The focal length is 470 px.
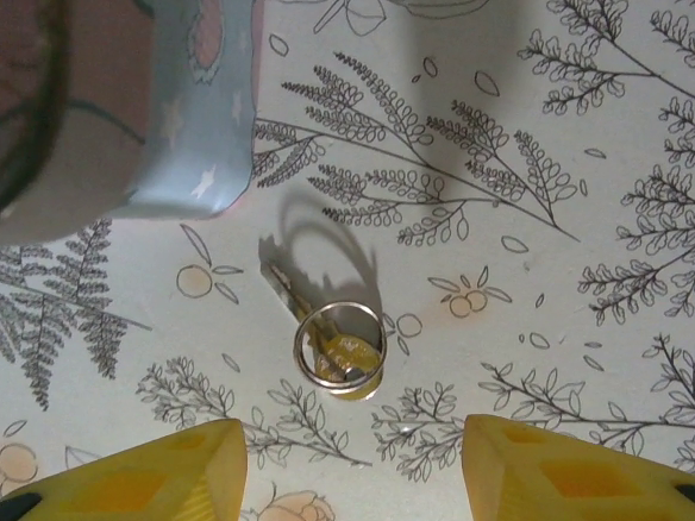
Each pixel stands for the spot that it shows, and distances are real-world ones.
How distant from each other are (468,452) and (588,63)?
3.47 inches

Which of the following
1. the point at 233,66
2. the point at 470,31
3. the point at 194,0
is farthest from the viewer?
the point at 470,31

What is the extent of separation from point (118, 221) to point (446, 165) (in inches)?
3.09

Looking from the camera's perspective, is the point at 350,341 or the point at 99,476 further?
the point at 350,341

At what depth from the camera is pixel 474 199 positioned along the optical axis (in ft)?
0.350

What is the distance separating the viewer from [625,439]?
0.362 ft

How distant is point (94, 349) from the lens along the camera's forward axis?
4.47 inches

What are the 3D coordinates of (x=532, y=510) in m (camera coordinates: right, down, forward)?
(0.025, 0.034, 0.061)

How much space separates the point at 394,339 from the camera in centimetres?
11.0

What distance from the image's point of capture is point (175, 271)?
4.37 inches

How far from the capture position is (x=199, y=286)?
111 millimetres

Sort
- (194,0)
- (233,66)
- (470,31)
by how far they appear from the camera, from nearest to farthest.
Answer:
(194,0) → (233,66) → (470,31)

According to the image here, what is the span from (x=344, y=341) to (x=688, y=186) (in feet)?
0.284

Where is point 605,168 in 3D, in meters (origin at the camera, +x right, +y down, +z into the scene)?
(0.059, -0.021, 0.105)

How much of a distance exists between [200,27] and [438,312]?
0.076m

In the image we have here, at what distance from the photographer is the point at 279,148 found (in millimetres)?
108

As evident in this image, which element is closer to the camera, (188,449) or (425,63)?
(188,449)

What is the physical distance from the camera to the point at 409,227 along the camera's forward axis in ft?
0.354

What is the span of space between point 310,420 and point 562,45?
4.12 inches

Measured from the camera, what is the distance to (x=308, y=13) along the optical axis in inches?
4.12

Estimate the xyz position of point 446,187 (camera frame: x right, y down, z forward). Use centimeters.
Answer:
(2.3, -1.7, 10.7)

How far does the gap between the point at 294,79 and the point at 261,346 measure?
0.063 metres

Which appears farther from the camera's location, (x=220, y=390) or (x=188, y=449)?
(x=220, y=390)
